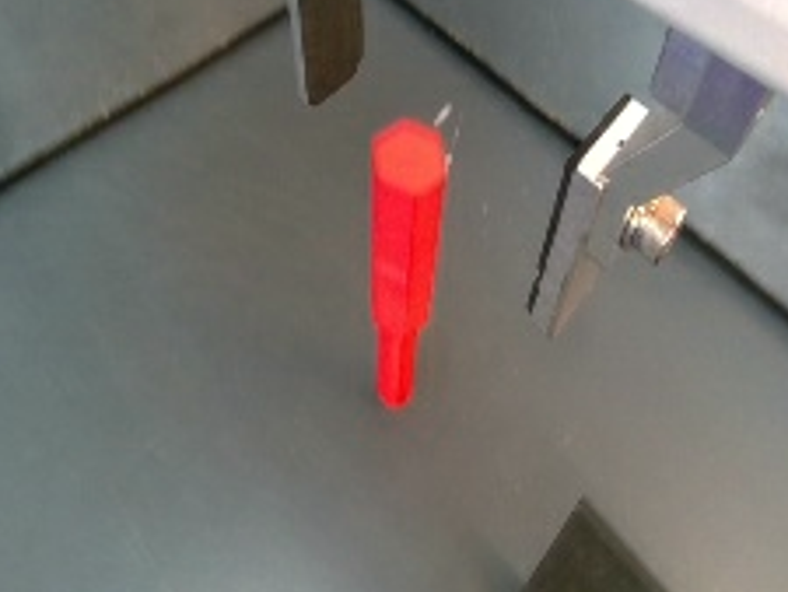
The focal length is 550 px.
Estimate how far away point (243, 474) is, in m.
0.21
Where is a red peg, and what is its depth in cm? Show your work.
Position in the image: (408, 155)
Edge pixels: (372, 262), (436, 262)
Span in pixels = 436 - 372 = 64 px
True span: about 2.0 cm
Distance from the camera = focal length * true span / span in pixels = 550 * 2.0 / 64 = 17.2 cm
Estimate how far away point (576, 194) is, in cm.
11.2
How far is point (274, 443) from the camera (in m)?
0.22
